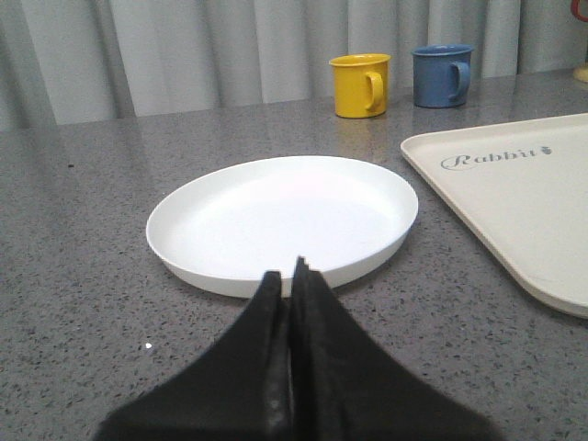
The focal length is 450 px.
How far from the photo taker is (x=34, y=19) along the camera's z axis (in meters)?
0.626

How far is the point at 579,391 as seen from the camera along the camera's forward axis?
175 millimetres

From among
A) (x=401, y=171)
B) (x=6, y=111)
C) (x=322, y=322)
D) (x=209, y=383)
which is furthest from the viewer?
(x=6, y=111)

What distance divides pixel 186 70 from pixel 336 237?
0.473 metres

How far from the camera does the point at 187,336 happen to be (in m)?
0.228

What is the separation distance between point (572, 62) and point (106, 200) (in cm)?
71.6

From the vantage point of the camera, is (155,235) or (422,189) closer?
(155,235)

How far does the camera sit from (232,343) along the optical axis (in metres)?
0.082

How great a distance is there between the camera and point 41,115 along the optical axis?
27.79 inches

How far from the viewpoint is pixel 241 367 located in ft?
0.237

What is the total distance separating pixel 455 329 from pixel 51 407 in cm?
18.3

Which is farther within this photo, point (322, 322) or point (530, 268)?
point (530, 268)

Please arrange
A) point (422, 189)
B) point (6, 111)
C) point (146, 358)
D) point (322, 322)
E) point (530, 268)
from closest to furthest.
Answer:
point (322, 322), point (146, 358), point (530, 268), point (422, 189), point (6, 111)

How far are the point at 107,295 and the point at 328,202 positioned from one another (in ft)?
0.563

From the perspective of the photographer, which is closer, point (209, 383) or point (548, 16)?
point (209, 383)

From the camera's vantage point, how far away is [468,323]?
217 mm

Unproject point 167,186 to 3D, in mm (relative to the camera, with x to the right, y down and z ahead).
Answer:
(-120, -13, 425)

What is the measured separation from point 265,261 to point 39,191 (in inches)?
11.06

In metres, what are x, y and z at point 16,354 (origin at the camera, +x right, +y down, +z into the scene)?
(-0.141, 0.078, 0.229)

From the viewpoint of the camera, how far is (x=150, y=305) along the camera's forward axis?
0.255 meters

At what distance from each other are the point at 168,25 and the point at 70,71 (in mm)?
160

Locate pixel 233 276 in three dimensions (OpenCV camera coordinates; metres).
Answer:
(-0.037, 0.046, 0.273)

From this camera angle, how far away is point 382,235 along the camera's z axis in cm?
29.6
